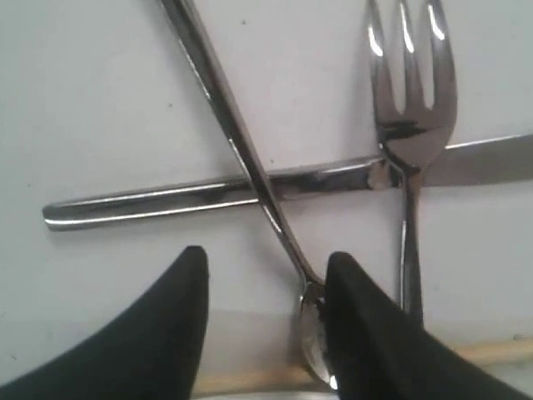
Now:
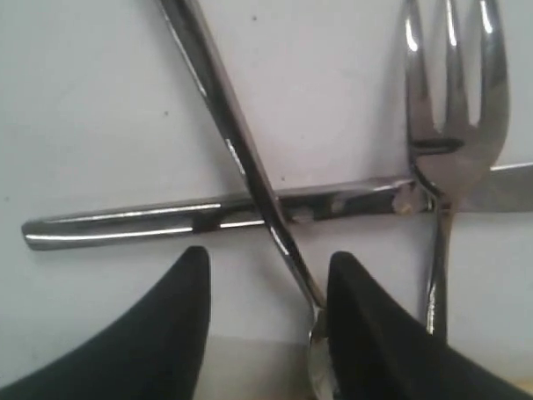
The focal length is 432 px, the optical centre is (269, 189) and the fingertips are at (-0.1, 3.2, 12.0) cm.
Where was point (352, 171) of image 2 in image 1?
[331, 151]
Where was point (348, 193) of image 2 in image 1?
[329, 172]
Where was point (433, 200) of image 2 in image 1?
[401, 176]
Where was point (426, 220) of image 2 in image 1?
[396, 194]
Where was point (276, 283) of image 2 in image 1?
[271, 257]
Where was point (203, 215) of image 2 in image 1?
[205, 195]
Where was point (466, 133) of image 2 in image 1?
[424, 115]
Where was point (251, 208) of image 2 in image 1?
[246, 188]
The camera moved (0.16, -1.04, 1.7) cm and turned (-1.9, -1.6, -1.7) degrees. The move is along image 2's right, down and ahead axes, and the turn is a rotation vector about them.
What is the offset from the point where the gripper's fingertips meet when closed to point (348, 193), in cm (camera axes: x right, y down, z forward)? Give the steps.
Same point in image 1: (329, 172)
Lens distortion: small
With the camera's turn undone = (329, 172) rotated by (1.9, 1.6, 1.7) degrees = (342, 160)
Shift in y = 160 − 193 = -33 px
Pixels from centre = 160 − 189 = -29 px
Depth = (focal length × move down − pixels from centre × move ahead) / shift = (432 × (-1.04) − (-29) × 1.7) / (-33) = (-449.28 − (-49.3)) / (-33) = -399.98 / (-33) = 12.1 cm
Right of the camera = (x − centre x) × depth / focal length = (348 − 269) × 12.1 / 432 = 2.2 cm
Down from the camera = (y − centre y) × depth / focal length = (193 − 189) × 12.1 / 432 = 0.1 cm
From the fingertips = (right, down, depth) − fingertips = (2.2, 0.1, 12.1) − (-0.1, 3.2, 12.0) = (2.3, -3.1, 0.1) cm
Between the fingers? no
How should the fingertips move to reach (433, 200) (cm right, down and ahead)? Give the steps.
Same point in image 1: (401, 176)
Lens distortion: small
With the camera's turn undone = (401, 176) rotated by (1.9, 1.6, 1.7) degrees = (415, 166)
Shift in y = 166 − 200 = -34 px
Pixels from centre = 166 − 189 = -23 px
Depth = (focal length × move down − pixels from centre × move ahead) / shift = (432 × (-1.04) − (-23) × 1.7) / (-34) = (-449.28 − (-39.1)) / (-34) = -410.18 / (-34) = 12.1 cm
Right of the camera = (x − centre x) × depth / focal length = (433 − 269) × 12.1 / 432 = 4.6 cm
Down from the camera = (y − centre y) × depth / focal length = (200 − 189) × 12.1 / 432 = 0.3 cm
From the fingertips = (right, down, depth) − fingertips = (4.6, 0.3, 12.1) − (-0.1, 3.2, 12.0) = (4.7, -2.9, 0.1) cm
Between the fingers? no
